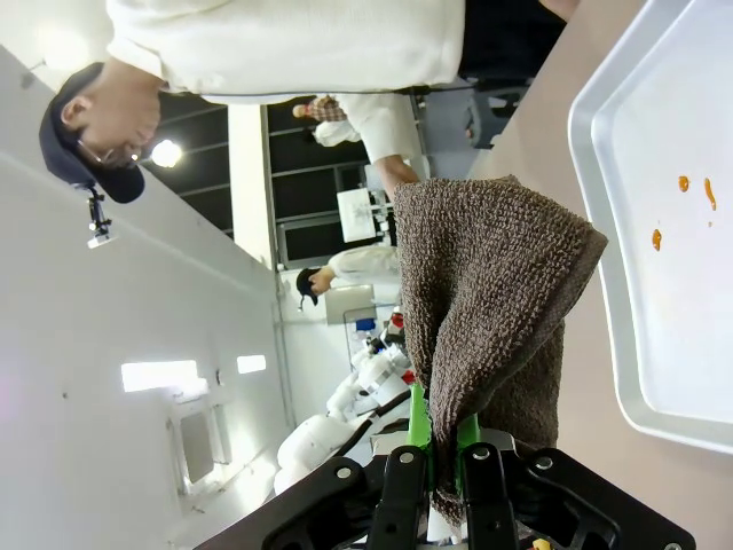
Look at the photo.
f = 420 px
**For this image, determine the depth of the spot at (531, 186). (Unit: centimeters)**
It's roughly 59.3 centimeters from the lens.

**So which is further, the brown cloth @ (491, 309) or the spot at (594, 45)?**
Probably the spot at (594, 45).

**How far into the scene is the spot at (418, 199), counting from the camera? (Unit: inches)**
I'd say 4.7 inches.

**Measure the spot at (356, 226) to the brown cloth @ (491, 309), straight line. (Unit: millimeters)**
Roughly 5025 millimeters.

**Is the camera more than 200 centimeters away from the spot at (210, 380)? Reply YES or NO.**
YES

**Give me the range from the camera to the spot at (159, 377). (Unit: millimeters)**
Its depth is about 2526 millimeters.

